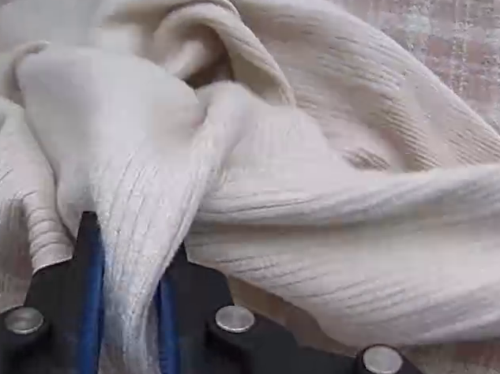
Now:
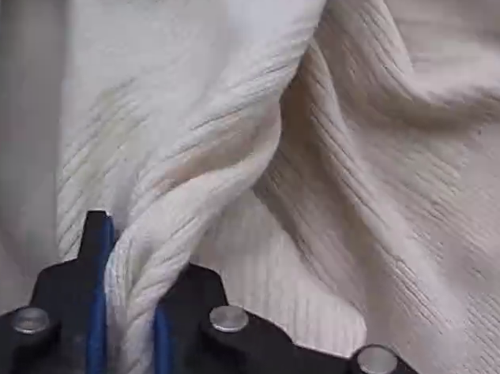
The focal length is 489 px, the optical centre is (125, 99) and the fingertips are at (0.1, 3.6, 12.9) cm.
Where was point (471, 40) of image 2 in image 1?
[352, 122]
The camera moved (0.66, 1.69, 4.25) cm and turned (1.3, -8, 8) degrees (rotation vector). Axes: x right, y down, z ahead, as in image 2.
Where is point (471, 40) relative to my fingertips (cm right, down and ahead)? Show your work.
Match in image 1: (352, 122)
Lens distortion: too large to triangulate
Depth ≈ 11.7 cm
Right of the camera ≈ 10.2 cm
Down from the camera ≈ -1.7 cm
From the fingertips = (right, down, depth) − fingertips = (10.2, -1.7, 11.7) − (0.1, 3.6, 12.9) = (10.1, -5.3, -1.2) cm
Between the fingers? no
